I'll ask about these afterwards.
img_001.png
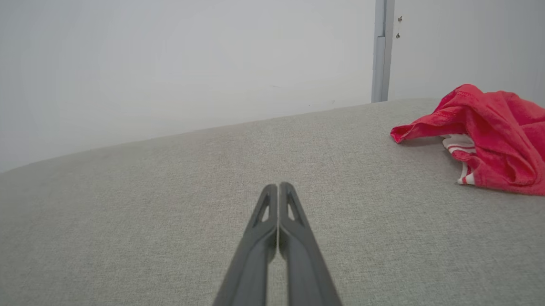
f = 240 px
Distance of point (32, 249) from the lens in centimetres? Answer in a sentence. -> That's 27.4 cm.
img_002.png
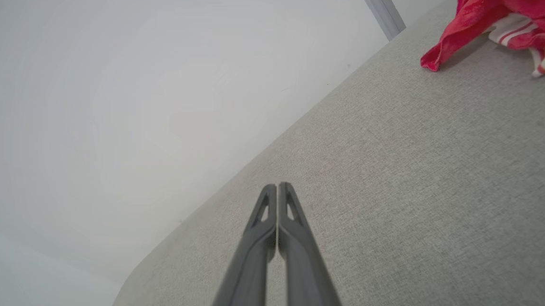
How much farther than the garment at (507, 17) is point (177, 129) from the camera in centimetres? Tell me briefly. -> by 41.4 cm
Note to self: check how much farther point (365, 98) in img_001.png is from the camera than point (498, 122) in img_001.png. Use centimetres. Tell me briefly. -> About 44.0 cm.
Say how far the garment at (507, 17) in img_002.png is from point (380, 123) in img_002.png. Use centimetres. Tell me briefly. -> Somewhere around 15.3 cm.
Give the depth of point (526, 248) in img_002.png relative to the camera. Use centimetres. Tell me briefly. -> 12.6 cm from the camera.
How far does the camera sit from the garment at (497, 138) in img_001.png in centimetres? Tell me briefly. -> Roughly 23.8 cm.
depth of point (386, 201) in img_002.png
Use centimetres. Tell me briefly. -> Somewhere near 20.2 cm.
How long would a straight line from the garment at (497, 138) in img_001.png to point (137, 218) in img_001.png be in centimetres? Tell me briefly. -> Estimated: 40.4 cm.
